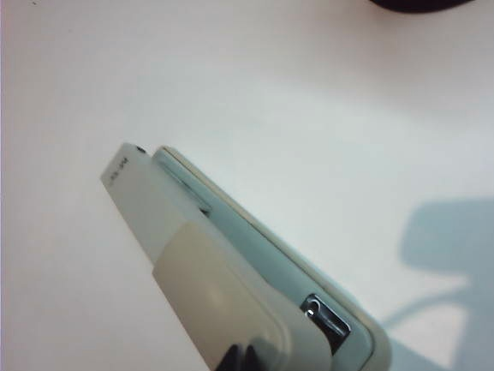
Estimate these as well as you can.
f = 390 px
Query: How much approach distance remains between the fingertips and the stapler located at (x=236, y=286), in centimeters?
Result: Approximately 2.6 cm.
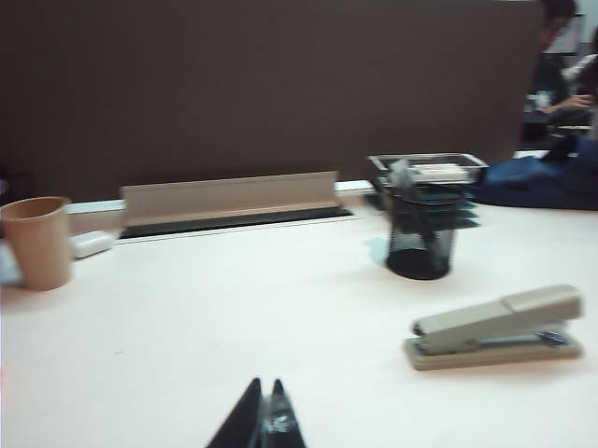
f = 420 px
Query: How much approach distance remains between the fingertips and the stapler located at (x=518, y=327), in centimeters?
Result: Approximately 21.4 cm.
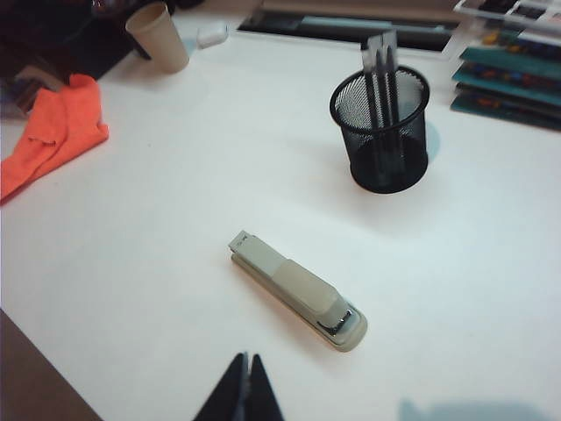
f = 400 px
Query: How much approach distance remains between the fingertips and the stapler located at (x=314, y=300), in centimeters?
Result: Approximately 17.1 cm.
